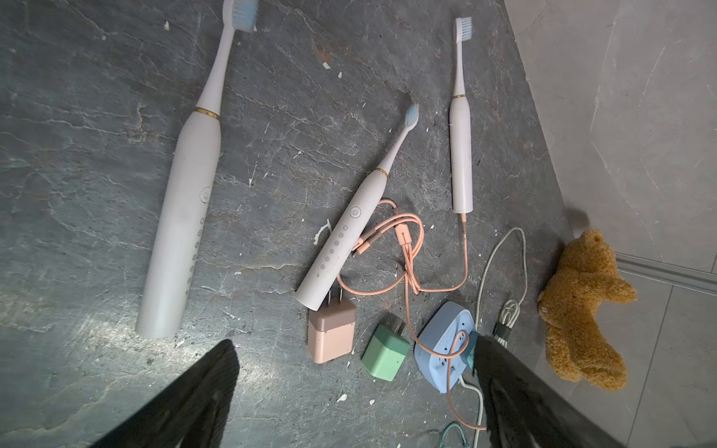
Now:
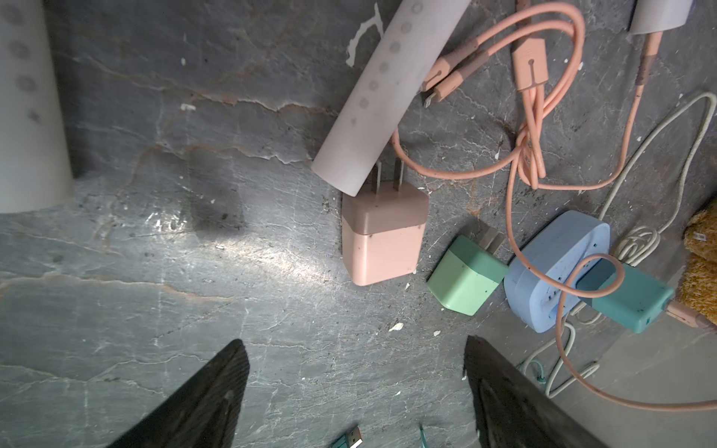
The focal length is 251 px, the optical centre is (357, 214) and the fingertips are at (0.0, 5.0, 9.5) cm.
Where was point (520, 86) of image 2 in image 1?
[400, 243]
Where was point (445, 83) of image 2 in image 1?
[361, 247]
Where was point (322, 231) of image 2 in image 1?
[296, 330]
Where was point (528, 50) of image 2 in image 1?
[400, 229]
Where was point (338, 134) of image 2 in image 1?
[309, 280]
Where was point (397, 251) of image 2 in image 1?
[340, 339]
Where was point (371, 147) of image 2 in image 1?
[325, 285]
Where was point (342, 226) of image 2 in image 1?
[308, 326]
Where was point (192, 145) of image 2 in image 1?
[235, 291]
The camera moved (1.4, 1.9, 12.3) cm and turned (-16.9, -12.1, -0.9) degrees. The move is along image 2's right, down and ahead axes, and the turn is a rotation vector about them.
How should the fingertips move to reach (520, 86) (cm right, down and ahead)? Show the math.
Match in image 1: (400, 243)
Lens distortion: small, but non-square pixels can throw off triangulation
Depth ≈ 14.3 cm
Right of the camera ≈ 9.3 cm
Down from the camera ≈ -6.9 cm
Offset = (right, down, depth) - fingertips = (9.3, -6.9, 14.3) - (0.0, 5.0, 9.5) = (9.3, -11.9, 4.8) cm
Is that point where the fingertips would close? no
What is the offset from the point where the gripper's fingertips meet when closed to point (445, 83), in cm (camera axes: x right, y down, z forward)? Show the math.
Match in image 1: (361, 247)
Lens distortion: small, but non-square pixels can throw off triangulation
Depth ≈ 12.7 cm
Right of the camera ≈ 4.5 cm
Down from the camera ≈ -6.2 cm
Offset = (right, down, depth) - fingertips = (4.5, -6.2, 12.7) - (0.0, 5.0, 9.5) = (4.5, -11.2, 3.2) cm
Is that point where the fingertips would close? no
